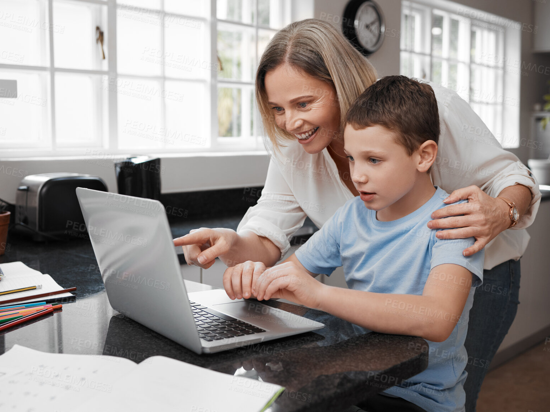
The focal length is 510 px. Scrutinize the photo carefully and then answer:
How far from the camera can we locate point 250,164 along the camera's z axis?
2475mm

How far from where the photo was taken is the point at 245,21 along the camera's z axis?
257 cm

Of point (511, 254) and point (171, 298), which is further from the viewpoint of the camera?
point (511, 254)

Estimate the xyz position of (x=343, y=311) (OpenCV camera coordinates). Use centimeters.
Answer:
(11, 16, 79)

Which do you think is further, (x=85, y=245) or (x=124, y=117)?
(x=124, y=117)

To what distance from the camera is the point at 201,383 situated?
583 millimetres

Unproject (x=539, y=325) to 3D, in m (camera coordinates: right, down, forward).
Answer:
(1.49, 0.67, 2.86)

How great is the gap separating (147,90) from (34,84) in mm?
460

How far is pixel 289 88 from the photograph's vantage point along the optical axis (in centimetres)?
114

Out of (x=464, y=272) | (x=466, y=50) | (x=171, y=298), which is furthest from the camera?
(x=466, y=50)

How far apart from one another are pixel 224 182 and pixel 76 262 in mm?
1062

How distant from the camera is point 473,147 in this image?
1181 mm

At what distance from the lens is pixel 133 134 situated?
220cm

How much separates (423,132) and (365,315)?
0.38m

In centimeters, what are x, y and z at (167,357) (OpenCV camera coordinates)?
(-14, 20, 68)

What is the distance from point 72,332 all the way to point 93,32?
1.59 meters

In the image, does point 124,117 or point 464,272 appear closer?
point 464,272

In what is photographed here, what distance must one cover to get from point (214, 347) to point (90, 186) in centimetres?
118

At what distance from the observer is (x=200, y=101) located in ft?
8.00

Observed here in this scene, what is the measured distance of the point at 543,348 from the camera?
291 centimetres

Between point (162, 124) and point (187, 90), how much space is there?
22cm

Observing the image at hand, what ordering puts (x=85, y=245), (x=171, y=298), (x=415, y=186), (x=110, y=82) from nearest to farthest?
(x=171, y=298) → (x=415, y=186) → (x=85, y=245) → (x=110, y=82)

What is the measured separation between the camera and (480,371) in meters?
1.35
